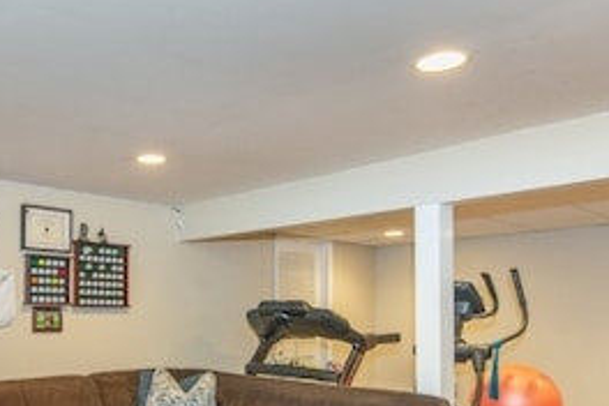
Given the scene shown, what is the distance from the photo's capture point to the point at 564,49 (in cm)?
246

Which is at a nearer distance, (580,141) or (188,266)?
(580,141)

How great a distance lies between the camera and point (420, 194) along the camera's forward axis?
3732 millimetres

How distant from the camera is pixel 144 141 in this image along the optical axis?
317 cm

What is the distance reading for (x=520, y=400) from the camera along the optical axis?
4.96 meters

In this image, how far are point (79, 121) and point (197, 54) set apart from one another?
0.88 metres

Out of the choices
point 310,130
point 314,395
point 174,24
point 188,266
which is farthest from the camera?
point 188,266

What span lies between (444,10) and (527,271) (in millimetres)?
4977

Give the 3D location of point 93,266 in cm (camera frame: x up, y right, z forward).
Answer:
(-44, -152, 429)

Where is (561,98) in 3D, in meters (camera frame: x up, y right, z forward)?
(0.38, 0.97, 2.96)

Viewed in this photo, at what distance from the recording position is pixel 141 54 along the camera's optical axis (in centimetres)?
215

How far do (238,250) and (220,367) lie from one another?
1059mm

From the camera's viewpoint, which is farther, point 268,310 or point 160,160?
point 268,310

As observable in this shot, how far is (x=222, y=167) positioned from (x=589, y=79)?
6.06ft

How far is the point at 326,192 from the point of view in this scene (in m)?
4.15

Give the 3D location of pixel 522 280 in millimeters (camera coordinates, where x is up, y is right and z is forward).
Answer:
(-801, 1972, 6602)

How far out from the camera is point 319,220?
4.18 metres

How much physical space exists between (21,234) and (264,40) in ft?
8.31

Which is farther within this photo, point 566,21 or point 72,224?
point 72,224

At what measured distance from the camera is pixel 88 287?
423cm

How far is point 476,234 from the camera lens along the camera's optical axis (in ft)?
21.9

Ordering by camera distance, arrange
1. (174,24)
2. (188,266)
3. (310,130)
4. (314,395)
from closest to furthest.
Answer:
(174,24) < (310,130) < (314,395) < (188,266)

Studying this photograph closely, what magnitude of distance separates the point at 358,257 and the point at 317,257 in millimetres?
873
